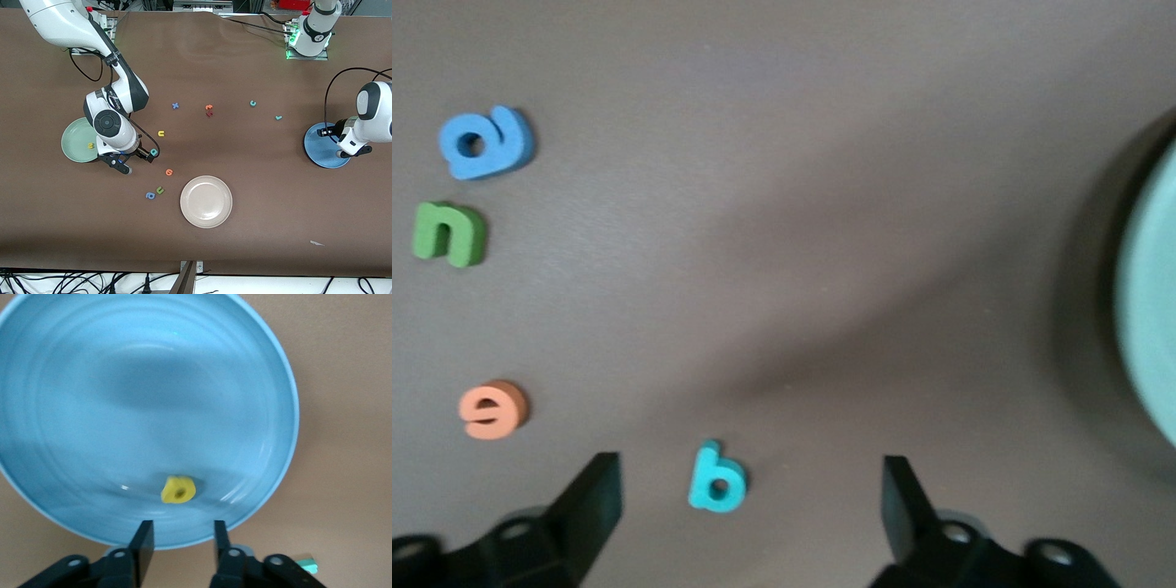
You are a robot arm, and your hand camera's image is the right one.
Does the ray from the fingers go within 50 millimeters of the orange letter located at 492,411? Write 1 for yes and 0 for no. 0
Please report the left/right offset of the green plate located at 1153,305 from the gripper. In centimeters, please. 16.7 centimeters right or so.
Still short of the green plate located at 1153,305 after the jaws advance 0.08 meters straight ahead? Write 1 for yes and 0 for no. 0
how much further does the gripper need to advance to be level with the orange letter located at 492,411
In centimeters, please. 4.9 centimeters from the fingertips.
